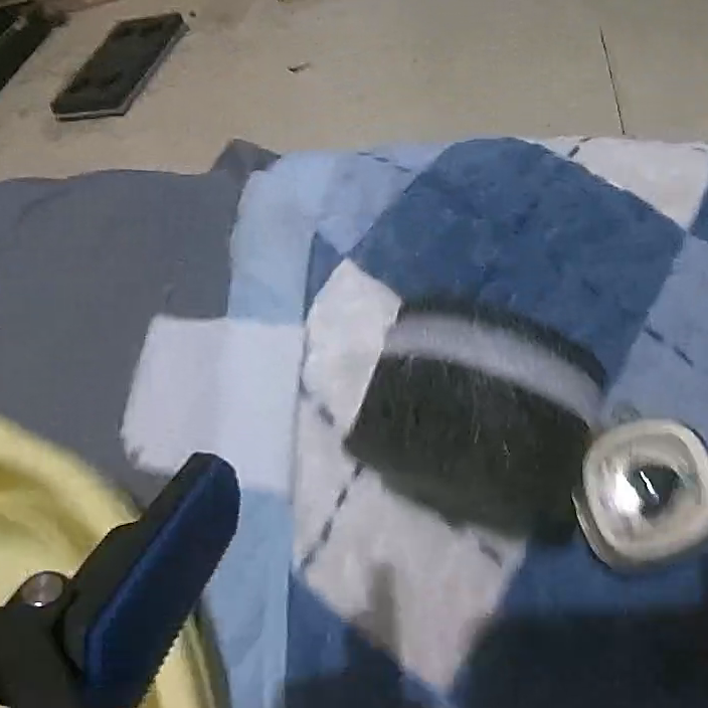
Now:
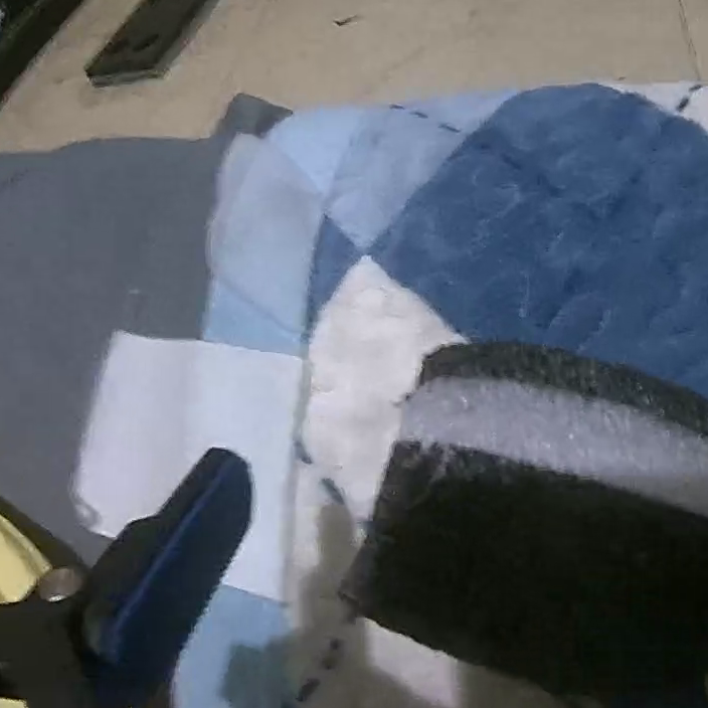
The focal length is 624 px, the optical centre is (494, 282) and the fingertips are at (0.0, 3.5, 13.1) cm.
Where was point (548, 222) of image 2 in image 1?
[473, 235]
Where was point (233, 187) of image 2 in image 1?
[248, 210]
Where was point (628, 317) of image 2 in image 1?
[527, 297]
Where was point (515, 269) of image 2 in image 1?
[450, 265]
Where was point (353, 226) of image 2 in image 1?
[336, 239]
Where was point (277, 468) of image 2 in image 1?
[286, 401]
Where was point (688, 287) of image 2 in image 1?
[569, 277]
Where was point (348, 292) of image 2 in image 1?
[334, 282]
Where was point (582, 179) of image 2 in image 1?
[497, 205]
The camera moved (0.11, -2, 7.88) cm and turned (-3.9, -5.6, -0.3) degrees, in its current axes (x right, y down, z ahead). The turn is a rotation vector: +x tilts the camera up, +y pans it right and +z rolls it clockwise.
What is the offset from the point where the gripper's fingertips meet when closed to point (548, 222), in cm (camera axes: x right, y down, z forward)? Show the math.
In image 1: (473, 235)
Lens distortion: small
Without the rotation = (473, 235) rotated by (3.9, 5.6, 0.3) degrees = (535, 192)
Parallax in y = 192 - 222 = -30 px
Pixels from centre = 192 - 282 = -90 px
Depth = (focal length * move down - pixels from centre * move ahead) / parallax = (624 * (-2) - (-90) * 7.88) / (-30) = (-1248 - (-709.2)) / (-30) = -538.8 / (-30) = 18.0 cm
Right of the camera = (x - centre x) * depth / focal length = (548 - 494) * 18.0 / 624 = 1.6 cm
Down from the camera = (y - centre y) * depth / focal length = (222 - 282) * 18.0 / 624 = -1.7 cm
From the fingertips = (right, down, depth) - fingertips = (1.6, -1.7, 18.0) - (0.0, 3.5, 13.1) = (1.6, -5.2, 4.9) cm
Would closing now pinch that exact spot? no
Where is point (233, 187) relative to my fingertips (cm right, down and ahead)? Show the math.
In image 1: (248, 210)
Lens distortion: large, but it has little effect on this depth
Without the rotation = (248, 210) rotated by (3.9, 5.6, 0.3) degrees = (314, 169)
Parallax in x = 314 - 233 = 81 px
Pixels from centre = 314 - 494 = -180 px
Depth = (focal length * move right - pixels from centre * move ahead) / parallax = (624 * 0.11 - (-180) * 7.88) / 81 = (68.64 - (-1418.4)) / 81 = 1487.04 / 81 = 18.4 cm
Right of the camera ~ -8.3 cm
Down from the camera ~ -3.0 cm
From the fingertips = (right, down, depth) - fingertips = (-8.3, -3.0, 18.4) - (0.0, 3.5, 13.1) = (-8.3, -6.5, 5.3) cm
Would closing now pinch that exact spot? no
